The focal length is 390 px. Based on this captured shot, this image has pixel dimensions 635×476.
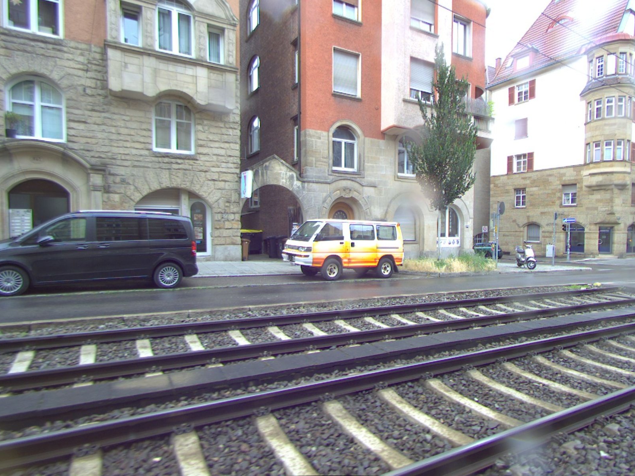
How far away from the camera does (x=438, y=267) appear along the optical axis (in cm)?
1511

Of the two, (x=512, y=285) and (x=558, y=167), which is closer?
(x=512, y=285)

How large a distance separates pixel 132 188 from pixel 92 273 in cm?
539

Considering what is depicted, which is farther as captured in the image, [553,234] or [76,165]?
[553,234]

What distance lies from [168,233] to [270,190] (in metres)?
11.0

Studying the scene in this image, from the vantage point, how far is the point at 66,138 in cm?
1327

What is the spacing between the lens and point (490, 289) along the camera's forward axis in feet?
34.3

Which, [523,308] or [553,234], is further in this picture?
[553,234]

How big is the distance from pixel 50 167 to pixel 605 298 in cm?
1728

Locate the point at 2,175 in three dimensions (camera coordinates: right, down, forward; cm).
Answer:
(-965, -186, 1256)

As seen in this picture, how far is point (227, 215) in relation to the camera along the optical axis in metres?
15.7

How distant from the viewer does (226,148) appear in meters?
15.6

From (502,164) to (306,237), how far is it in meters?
33.2

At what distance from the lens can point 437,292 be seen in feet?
31.6

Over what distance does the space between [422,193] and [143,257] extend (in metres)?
11.3

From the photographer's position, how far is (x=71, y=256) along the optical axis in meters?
9.29

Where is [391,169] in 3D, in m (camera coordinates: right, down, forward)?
(3.78, -3.33, 19.57)

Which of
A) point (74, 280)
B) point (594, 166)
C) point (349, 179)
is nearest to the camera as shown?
point (74, 280)

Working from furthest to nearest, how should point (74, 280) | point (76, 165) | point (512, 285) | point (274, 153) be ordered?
point (274, 153), point (76, 165), point (512, 285), point (74, 280)

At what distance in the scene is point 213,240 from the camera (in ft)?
51.0

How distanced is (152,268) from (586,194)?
113 ft

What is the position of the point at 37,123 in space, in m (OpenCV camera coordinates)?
(-9.06, -3.58, 13.18)

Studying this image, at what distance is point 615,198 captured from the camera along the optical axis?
30311 millimetres
